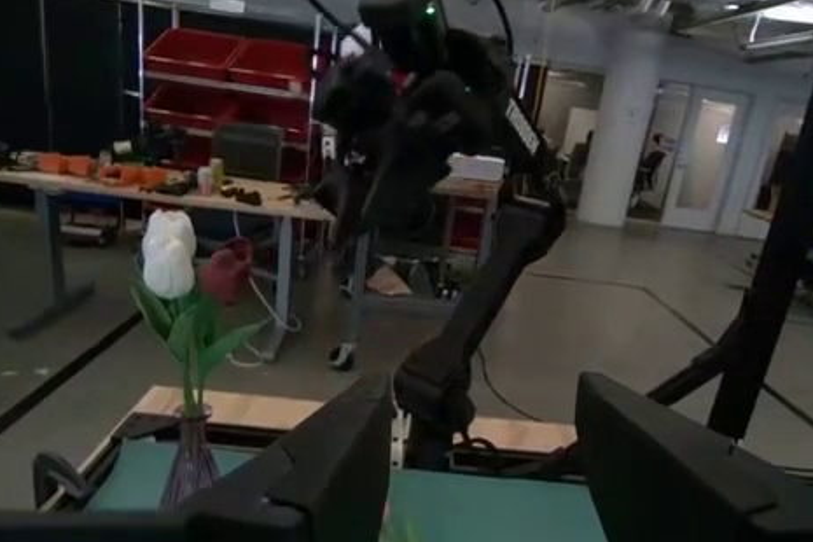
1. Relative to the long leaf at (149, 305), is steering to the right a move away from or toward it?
away from
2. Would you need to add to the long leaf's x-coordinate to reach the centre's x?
yes
